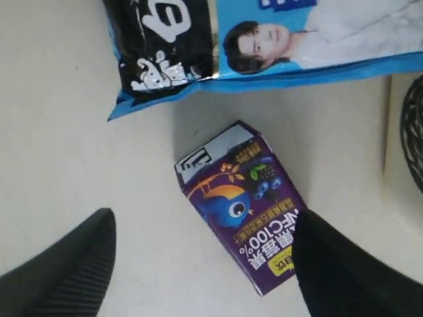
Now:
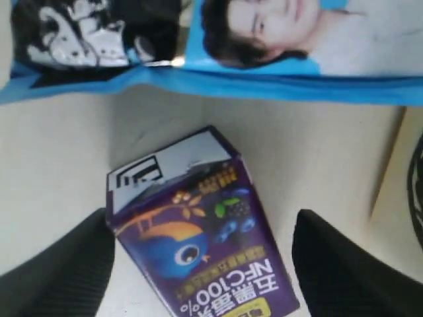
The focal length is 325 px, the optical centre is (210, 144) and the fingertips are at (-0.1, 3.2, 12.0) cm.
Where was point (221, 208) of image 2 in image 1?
[254, 172]
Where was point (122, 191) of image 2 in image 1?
[187, 172]
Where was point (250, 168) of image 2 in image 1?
[270, 143]
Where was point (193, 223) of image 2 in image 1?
[237, 185]
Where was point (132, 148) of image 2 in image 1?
[188, 145]
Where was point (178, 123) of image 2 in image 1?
[217, 122]
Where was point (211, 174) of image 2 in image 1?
[243, 148]
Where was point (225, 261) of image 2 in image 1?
[265, 213]
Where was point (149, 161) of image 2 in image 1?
[201, 151]
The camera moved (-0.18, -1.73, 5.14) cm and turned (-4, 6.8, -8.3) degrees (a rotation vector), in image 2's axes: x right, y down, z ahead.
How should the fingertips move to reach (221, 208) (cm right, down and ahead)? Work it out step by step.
In image 1: (254, 172)
Lens distortion: small
Corrected for the turn = (254, 172) rotated by (4, -6.8, 8.3) degrees = (212, 152)
Shift in y = 152 - 208 = -56 px
Pixels from centre = 152 - 144 = 8 px
Depth = (focal length * move down - pixels from centre * move ahead) / shift = (325 * (-1.73) - 8 * 5.14) / (-56) = (-562.25 - 41.12) / (-56) = -603.37 / (-56) = 10.8 cm
Right of the camera = (x - centre x) * depth / focal length = (221 - 210) * 10.8 / 325 = 0.4 cm
Down from the camera = (y - centre y) * depth / focal length = (208 - 144) * 10.8 / 325 = 2.1 cm
From the fingertips = (right, down, depth) - fingertips = (0.4, 2.1, 10.8) - (-0.1, 3.2, 12.0) = (0.5, -1.1, -1.2) cm
If I closed now, would that point be between the fingertips? maybe
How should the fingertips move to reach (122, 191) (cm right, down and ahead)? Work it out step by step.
In image 1: (187, 172)
Lens distortion: small
Corrected for the turn = (187, 172) rotated by (4, -6.8, 8.3) degrees = (146, 143)
Shift in y = 143 - 191 = -48 px
Pixels from centre = 143 - 144 = -1 px
Depth = (focal length * move down - pixels from centre * move ahead) / shift = (325 * (-1.73) - (-1) * 5.14) / (-48) = (-562.25 - (-5.14)) / (-48) = -557.11 / (-48) = 11.6 cm
Right of the camera = (x - centre x) * depth / focal length = (122 - 210) * 11.6 / 325 = -3.1 cm
Down from the camera = (y - centre y) * depth / focal length = (191 - 144) * 11.6 / 325 = 1.7 cm
From the fingertips = (right, down, depth) - fingertips = (-3.1, 1.7, 11.6) - (-0.1, 3.2, 12.0) = (-3.0, -1.5, -0.4) cm
If I closed now, would that point be between the fingertips? maybe
